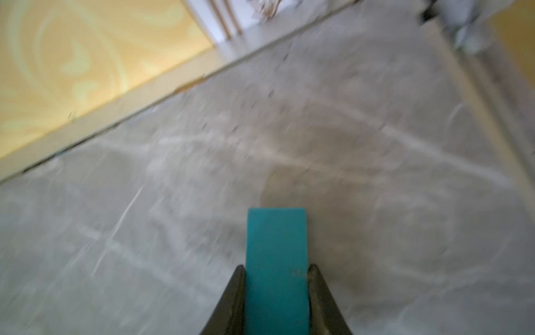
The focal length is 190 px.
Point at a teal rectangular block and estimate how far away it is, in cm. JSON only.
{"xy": [272, 298], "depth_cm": 8.1}
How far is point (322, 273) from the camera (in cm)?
10.2
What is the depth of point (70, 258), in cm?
13.9
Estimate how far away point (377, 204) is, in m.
0.101
